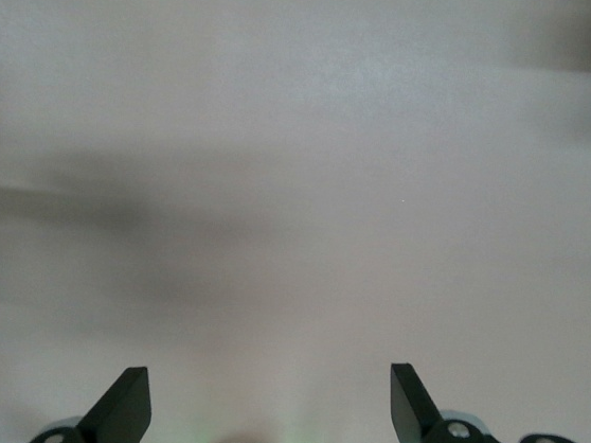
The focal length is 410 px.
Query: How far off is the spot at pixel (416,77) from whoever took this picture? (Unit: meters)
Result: 0.538 meters
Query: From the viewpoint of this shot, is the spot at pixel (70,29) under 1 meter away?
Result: yes
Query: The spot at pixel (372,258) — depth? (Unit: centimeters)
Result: 60.8 centimeters
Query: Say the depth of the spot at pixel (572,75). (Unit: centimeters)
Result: 53.7 centimeters
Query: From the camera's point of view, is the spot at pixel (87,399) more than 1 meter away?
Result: no
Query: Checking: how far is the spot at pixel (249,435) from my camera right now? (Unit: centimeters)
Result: 69.7 centimeters
